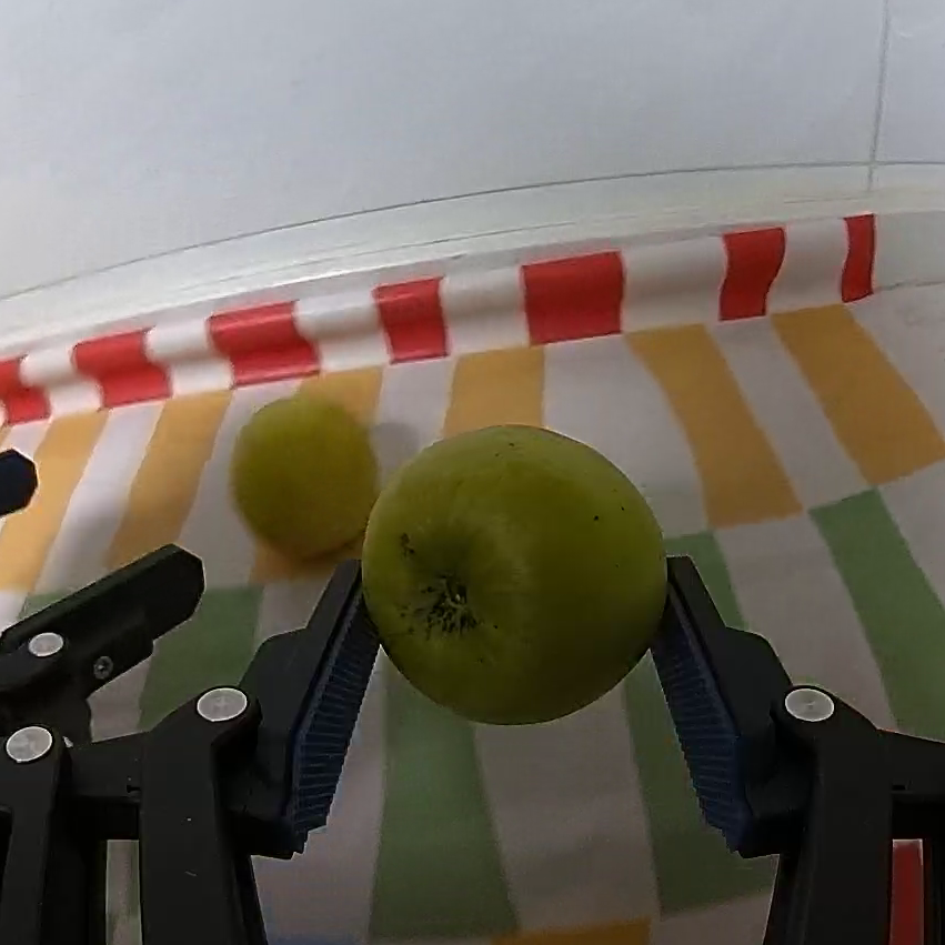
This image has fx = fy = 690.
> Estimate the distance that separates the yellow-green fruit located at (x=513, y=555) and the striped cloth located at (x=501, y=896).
4.2 inches
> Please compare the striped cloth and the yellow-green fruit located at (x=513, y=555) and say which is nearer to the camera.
the yellow-green fruit
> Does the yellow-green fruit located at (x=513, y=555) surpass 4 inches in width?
no
